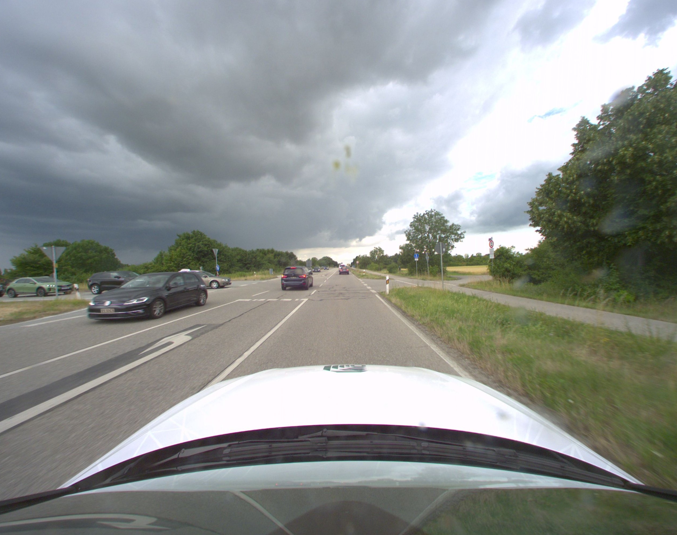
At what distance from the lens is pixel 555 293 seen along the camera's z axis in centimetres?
1192

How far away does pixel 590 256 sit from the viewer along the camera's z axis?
14443 mm

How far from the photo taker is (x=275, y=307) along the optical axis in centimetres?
1003

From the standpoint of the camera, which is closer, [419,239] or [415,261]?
[419,239]

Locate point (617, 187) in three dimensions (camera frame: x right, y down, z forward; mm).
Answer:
(11138, -3145, 10283)

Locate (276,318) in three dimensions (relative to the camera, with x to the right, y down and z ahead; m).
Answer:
(-1.88, 1.53, 7.91)

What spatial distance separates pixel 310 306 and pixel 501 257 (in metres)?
16.1

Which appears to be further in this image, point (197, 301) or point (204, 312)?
point (197, 301)

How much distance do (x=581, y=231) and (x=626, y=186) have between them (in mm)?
2108

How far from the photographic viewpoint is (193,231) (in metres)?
51.8

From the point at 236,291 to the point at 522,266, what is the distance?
66.9ft

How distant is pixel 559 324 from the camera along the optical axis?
5511mm

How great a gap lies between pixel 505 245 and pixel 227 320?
19.6 m

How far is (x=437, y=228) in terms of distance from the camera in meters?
32.2

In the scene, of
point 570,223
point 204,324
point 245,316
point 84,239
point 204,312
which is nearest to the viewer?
point 204,324

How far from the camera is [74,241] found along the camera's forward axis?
43.9 meters

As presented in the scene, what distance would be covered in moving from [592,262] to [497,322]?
12.4 m

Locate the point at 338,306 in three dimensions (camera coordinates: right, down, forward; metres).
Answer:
(-0.01, 1.50, 10.18)

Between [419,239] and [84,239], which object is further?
[84,239]

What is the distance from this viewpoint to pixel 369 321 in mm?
7253

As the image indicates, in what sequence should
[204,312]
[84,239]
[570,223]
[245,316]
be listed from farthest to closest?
[84,239] → [570,223] → [204,312] → [245,316]

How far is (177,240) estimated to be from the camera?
50831 mm

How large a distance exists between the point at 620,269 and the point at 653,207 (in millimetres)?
3011
